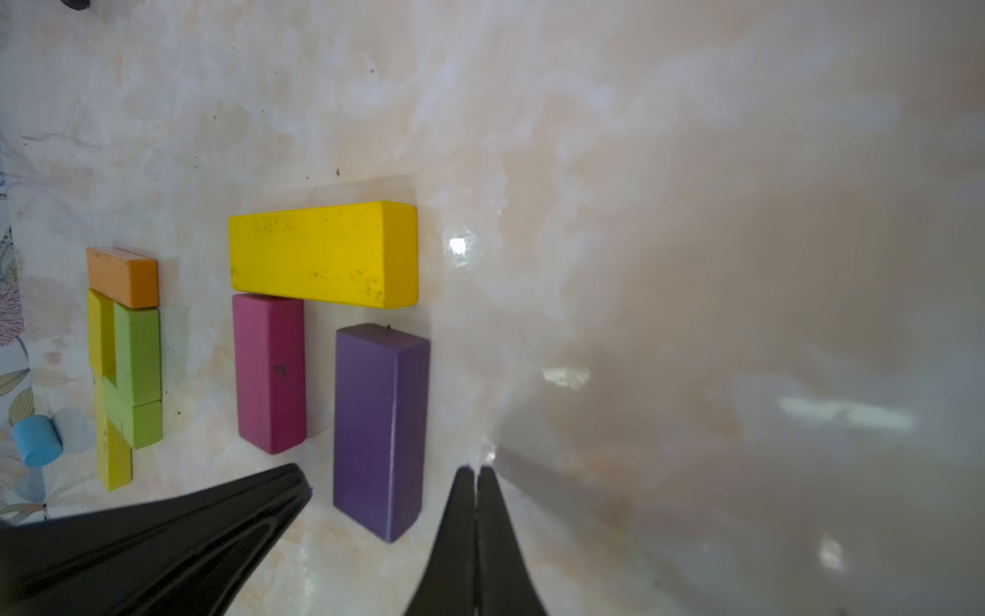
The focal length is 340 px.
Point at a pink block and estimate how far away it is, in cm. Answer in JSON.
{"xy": [268, 319], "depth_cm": 13.6}
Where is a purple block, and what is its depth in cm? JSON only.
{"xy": [381, 358], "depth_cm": 10.6}
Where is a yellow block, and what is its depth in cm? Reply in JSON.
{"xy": [340, 253], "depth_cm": 11.0}
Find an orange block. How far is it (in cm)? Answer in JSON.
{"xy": [121, 270], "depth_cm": 21.9}
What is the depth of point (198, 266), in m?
0.196
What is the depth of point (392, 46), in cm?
11.5
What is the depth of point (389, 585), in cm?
13.5
